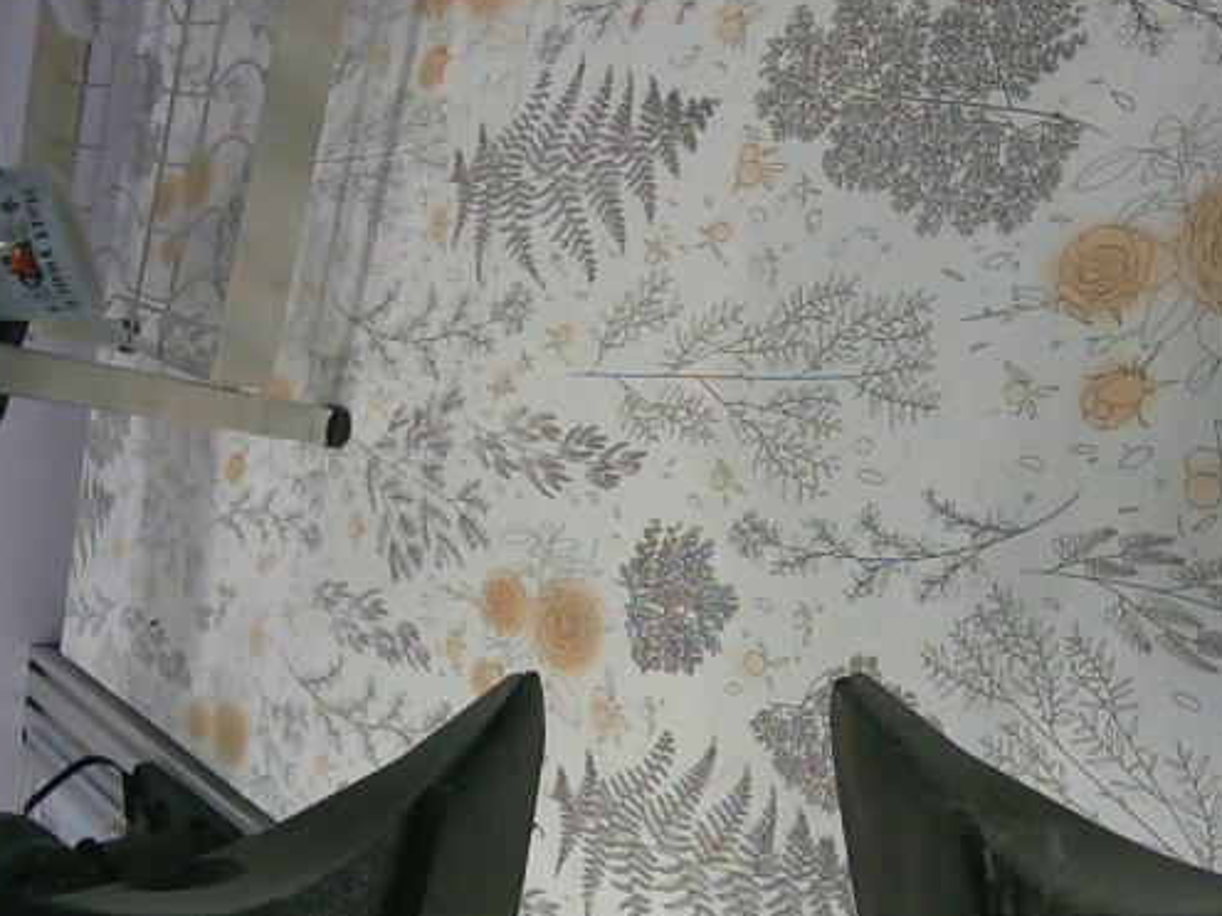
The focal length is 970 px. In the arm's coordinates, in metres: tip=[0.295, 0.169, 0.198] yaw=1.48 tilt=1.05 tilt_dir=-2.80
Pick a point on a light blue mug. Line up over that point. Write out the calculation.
Light blue mug: pixel (18, 260)
Spot straight below the gripper: (1054, 645)
Gap right in the picture ≈ -0.409 m
Gap up in the picture ≈ 0.170 m
Picture right, in the arm's axes = (cos(yaw), sin(yaw)) = (cos(1.48), sin(1.48)) = (0.091, 0.996)
Picture up, in the arm's axes = (-sin(yaw), cos(yaw)) = (-0.996, 0.091)
Move = gap right × picture right + gap up × picture up = -0.409 × (0.091, 0.996) + 0.170 × (-0.996, 0.091) = (-0.207, -0.392) m
Target = tip + move = (0.295, 0.169) + (-0.207, -0.392) = (0.088, -0.223) m
Length of the move = √((-0.207)² + (-0.392)²) = 0.443 m
Lined up before moving (within 0.02 m)? 0.443 ≥ 0.02, so no
